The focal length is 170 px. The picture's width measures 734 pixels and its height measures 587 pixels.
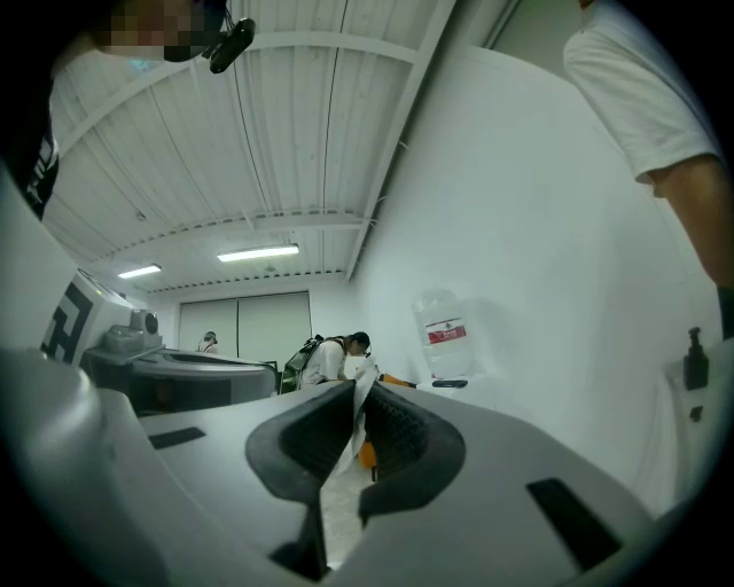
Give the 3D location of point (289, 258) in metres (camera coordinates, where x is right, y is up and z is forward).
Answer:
(-1.446, 0.733, 3.070)

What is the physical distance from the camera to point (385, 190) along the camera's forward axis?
1.857 metres

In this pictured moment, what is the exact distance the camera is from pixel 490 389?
69.8 cm

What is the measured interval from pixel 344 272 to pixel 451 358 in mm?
3482

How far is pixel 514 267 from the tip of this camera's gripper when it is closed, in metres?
0.859

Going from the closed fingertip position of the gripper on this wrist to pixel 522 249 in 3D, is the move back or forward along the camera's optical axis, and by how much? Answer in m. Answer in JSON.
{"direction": "forward", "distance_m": 0.465}

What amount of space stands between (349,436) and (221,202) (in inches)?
101.72

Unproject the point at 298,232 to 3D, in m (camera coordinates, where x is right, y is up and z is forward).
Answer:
(-1.022, 0.991, 2.438)

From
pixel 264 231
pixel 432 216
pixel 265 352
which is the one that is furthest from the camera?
pixel 265 352

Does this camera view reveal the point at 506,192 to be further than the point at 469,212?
No

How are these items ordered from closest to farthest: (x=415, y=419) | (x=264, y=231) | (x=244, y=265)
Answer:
1. (x=415, y=419)
2. (x=264, y=231)
3. (x=244, y=265)

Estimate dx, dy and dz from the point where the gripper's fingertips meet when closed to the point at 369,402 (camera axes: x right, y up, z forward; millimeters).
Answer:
(9, -13, -8)

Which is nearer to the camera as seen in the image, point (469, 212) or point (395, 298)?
point (469, 212)

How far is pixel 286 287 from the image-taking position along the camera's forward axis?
3686 mm

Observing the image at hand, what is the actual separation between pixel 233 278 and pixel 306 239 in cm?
212.8

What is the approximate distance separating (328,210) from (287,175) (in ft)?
2.332

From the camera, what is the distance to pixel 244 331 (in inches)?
133.28

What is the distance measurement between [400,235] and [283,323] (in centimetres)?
315.1

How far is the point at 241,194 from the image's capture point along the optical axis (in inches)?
61.74

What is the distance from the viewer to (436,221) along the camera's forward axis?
111.6 centimetres

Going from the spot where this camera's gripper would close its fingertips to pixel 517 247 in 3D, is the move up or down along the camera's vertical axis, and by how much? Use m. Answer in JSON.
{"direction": "up", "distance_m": 0.270}

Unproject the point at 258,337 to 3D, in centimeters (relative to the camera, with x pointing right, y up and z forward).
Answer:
(-236.9, -89.3, 340.8)

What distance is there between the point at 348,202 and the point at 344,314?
90.47 inches

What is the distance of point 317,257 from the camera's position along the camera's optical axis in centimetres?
322.2

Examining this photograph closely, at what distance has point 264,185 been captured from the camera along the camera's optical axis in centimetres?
155.6

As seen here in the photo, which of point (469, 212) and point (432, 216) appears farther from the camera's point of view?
point (432, 216)

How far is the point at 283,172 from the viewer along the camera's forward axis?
4.855ft
